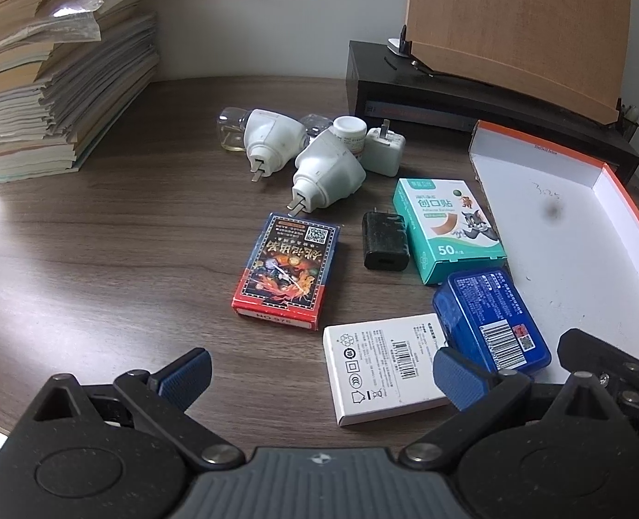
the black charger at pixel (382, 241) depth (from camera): 26 cm
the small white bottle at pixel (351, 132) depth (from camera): 31 cm
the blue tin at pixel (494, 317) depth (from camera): 21 cm
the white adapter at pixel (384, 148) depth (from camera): 33 cm
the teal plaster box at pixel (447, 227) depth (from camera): 26 cm
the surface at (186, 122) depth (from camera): 41 cm
